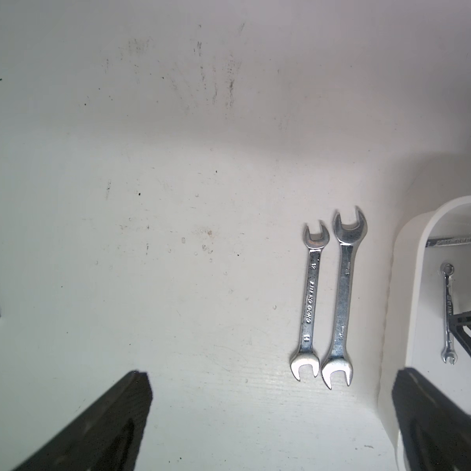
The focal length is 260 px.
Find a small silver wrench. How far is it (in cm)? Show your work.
Position in the image: (447, 269)
Endpoints: (448, 263), (449, 363)
Size in the image = √((449 − 448)² + (363 − 263)²) = 100 px
Physical size ≈ 10.0 cm
Distance = focal length × physical size / size in the image = 260 × 10.0 / 100 = 26.0 cm
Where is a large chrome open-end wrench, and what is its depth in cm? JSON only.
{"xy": [350, 234], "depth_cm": 27.6}
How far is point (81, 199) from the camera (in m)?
0.265
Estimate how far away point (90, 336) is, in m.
0.266
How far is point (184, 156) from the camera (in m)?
0.268
